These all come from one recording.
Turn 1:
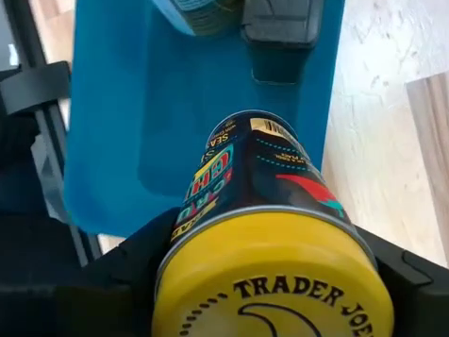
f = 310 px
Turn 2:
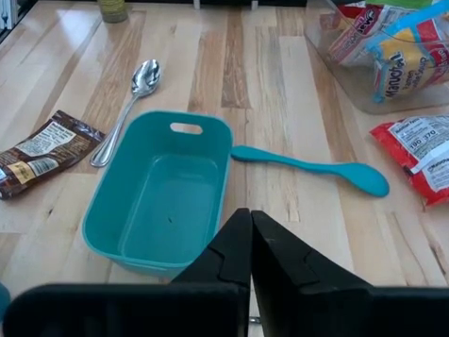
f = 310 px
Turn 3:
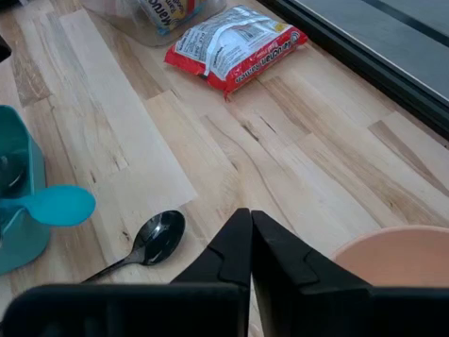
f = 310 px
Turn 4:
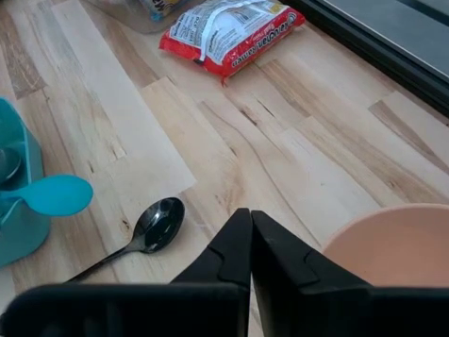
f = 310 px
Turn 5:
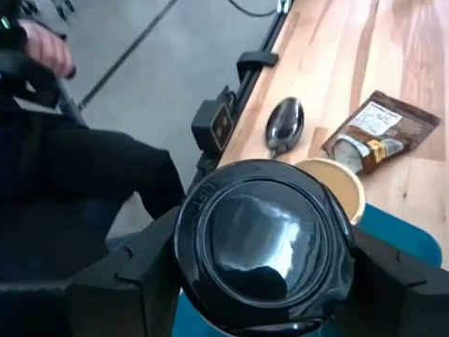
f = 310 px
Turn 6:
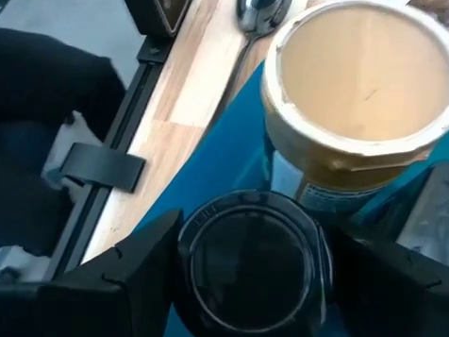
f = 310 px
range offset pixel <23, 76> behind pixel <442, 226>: 447 mm.
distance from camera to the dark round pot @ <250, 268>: 77 mm.
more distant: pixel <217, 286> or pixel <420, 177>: Pixel <420, 177>.
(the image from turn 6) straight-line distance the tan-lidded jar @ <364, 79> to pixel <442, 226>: 54 mm.
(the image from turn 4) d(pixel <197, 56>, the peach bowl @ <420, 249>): 284 mm.
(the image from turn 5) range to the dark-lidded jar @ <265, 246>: 74 mm.
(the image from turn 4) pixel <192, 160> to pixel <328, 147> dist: 129 mm.
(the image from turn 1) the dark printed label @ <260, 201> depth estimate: 67 mm.
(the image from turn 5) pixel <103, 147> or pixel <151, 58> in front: Pixel <103, 147>.
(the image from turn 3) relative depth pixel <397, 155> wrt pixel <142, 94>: -83 mm.
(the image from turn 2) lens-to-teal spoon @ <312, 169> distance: 338 mm.
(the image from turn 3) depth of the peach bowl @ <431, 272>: 182 mm.
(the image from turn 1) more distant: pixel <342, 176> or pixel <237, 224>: Pixel <342, 176>.
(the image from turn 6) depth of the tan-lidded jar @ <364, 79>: 90 mm.
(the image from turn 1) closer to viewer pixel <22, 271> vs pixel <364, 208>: Pixel <364, 208>.
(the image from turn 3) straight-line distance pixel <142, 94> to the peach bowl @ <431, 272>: 328 mm.
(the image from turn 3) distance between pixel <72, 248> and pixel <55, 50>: 319 mm.
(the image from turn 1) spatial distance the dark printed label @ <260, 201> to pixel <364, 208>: 155 mm.
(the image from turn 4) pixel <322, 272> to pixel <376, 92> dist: 300 mm.
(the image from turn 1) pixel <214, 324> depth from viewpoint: 61 mm.
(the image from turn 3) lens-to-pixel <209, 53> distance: 344 mm.
